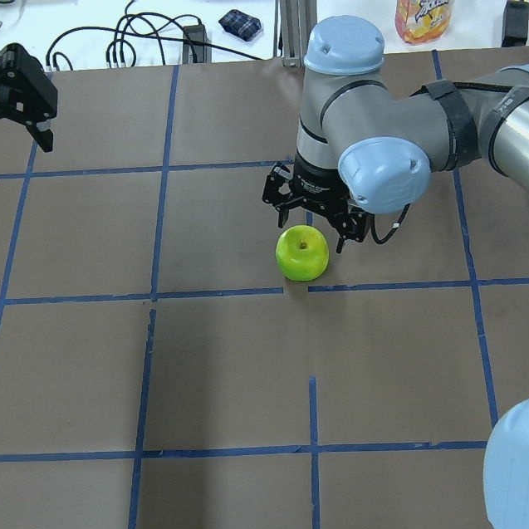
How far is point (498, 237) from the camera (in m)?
0.905
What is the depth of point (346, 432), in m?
0.793
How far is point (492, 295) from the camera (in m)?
0.865
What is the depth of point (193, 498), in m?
0.770
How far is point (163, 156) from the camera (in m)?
1.002
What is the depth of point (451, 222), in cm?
92.0
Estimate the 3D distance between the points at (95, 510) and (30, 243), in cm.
44.4
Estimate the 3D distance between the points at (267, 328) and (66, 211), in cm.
40.6
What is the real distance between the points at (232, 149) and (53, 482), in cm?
59.2
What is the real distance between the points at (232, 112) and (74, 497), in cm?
67.8
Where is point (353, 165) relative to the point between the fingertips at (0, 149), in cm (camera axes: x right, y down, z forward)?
32.5, 1.7, -0.6
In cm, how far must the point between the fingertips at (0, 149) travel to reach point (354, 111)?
32.9
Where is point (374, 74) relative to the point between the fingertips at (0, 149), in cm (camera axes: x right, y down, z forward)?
34.9, -8.0, 2.9
